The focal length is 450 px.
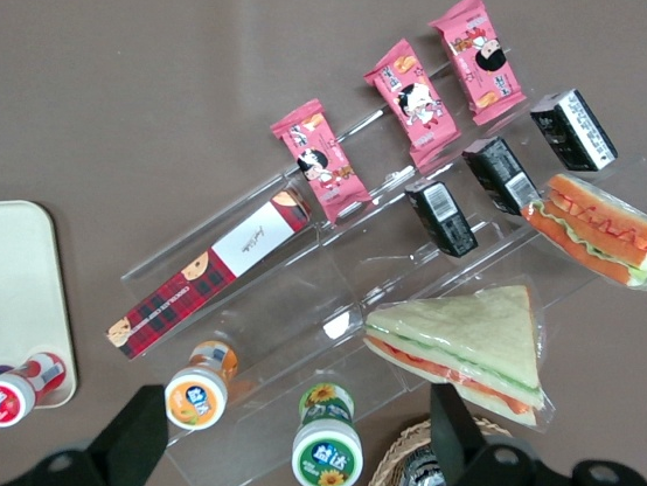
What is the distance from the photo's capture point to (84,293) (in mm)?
568

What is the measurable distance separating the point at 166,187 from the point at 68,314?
209mm

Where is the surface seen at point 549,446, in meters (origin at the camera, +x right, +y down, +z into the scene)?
(0.302, 0.272, 0.597)

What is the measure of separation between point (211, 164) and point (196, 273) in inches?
6.02

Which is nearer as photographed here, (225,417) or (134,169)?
(225,417)

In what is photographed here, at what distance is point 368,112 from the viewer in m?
0.53

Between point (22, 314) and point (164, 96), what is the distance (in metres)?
0.33

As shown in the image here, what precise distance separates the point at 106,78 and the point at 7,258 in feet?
0.84

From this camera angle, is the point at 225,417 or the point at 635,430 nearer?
the point at 225,417

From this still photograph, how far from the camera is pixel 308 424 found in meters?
0.36

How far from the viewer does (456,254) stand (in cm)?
41.1

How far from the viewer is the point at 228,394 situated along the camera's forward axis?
45.2 cm

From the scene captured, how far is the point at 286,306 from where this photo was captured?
21.93 inches

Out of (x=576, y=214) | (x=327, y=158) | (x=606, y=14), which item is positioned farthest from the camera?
(x=606, y=14)

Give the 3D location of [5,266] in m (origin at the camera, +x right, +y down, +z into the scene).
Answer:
(-0.396, 0.030, 0.562)

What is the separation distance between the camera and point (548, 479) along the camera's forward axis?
0.10 meters

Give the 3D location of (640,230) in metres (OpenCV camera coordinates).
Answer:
(0.216, -0.008, 0.300)

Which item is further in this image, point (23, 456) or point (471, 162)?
point (23, 456)

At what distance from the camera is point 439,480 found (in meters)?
0.52

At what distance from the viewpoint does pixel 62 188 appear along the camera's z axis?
1.792 ft

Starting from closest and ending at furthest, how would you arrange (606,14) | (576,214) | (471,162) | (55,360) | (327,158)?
(576,214) < (471,162) < (327,158) < (606,14) < (55,360)

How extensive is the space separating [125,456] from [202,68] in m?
0.49

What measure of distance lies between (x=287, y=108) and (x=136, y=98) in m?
0.18
